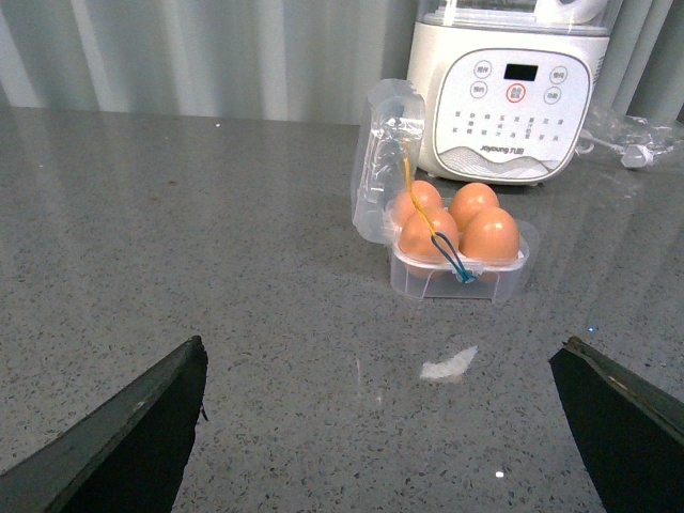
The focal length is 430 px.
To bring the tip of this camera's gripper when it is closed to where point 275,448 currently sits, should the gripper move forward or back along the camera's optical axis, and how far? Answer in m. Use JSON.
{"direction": "forward", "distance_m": 0.109}

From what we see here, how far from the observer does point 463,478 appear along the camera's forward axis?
0.663 feet

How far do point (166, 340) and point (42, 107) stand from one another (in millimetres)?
697

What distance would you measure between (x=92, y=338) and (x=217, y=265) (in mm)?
106

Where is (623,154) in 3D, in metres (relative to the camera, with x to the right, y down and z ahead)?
(0.412, -0.158, 0.617)

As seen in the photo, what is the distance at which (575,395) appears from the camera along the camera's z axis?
0.093 meters

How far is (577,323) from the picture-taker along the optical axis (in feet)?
0.998

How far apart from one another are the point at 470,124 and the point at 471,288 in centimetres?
22.0

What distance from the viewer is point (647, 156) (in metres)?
0.598

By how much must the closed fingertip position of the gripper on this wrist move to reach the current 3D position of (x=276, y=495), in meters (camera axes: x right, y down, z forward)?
(-0.038, 0.083, 0.089)

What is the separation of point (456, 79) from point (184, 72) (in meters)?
0.479

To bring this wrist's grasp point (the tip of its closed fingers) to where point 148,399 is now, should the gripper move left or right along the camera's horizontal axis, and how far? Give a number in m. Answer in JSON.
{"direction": "left", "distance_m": 0.044}

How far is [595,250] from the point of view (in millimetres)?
400

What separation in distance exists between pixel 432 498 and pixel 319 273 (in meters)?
0.188

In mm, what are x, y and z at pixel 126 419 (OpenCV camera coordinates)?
(-36, 26, 71)

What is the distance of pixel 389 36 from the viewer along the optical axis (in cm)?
66.2

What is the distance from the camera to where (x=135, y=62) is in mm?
691

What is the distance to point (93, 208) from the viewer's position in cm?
42.2

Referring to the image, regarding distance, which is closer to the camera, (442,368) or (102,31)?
(442,368)

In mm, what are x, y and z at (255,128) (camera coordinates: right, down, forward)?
(-138, -216, 687)

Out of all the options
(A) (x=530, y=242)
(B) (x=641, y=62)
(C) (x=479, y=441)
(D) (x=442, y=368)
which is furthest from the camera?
(B) (x=641, y=62)

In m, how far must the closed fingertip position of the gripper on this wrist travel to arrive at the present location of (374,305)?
0.209

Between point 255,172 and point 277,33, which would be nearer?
point 255,172

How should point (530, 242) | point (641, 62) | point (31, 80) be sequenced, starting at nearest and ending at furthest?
point (530, 242), point (641, 62), point (31, 80)

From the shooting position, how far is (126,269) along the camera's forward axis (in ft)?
1.097

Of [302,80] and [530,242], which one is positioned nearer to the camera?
[530,242]

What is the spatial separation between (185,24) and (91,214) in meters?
0.410
